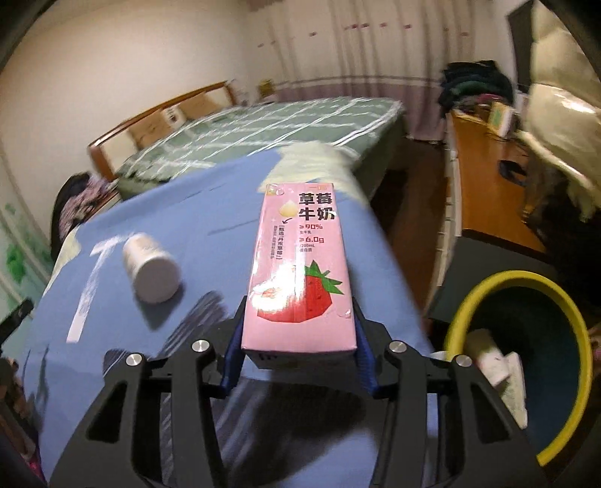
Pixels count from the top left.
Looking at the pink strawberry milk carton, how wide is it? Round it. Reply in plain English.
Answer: I'd say 5 centimeters.
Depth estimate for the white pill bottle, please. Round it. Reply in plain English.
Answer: 17 centimeters or so.
